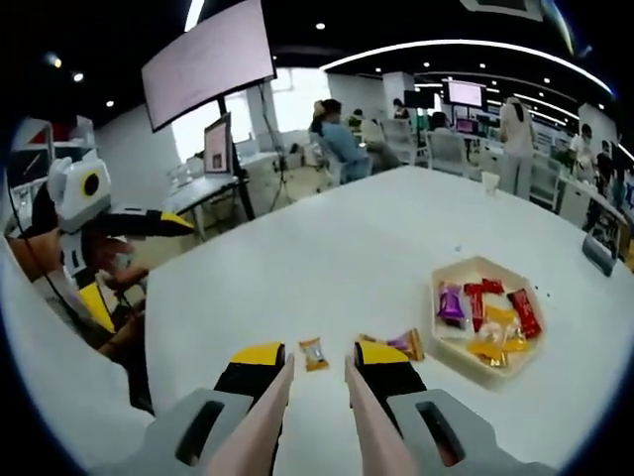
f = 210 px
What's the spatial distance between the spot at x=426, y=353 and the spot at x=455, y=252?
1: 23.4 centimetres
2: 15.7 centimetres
1
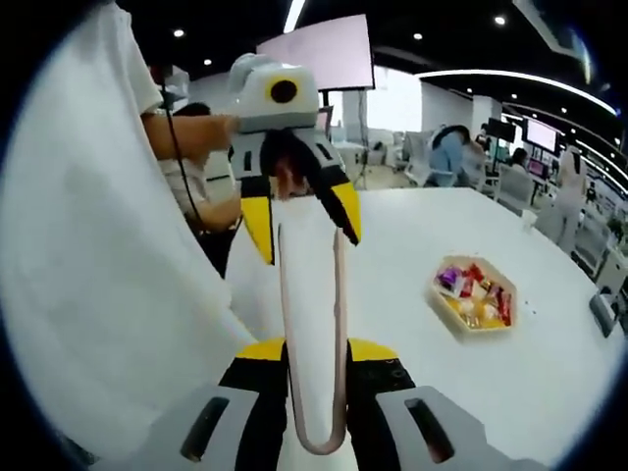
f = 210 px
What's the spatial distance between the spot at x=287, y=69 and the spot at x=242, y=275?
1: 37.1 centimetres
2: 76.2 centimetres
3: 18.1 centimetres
1
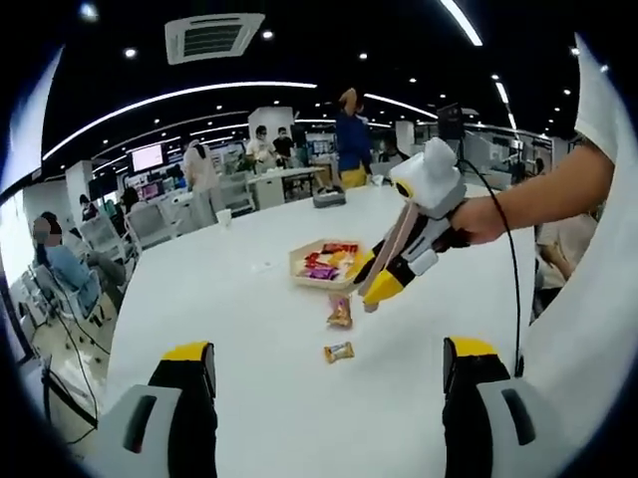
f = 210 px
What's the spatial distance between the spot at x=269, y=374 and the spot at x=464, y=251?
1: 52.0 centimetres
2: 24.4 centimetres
1
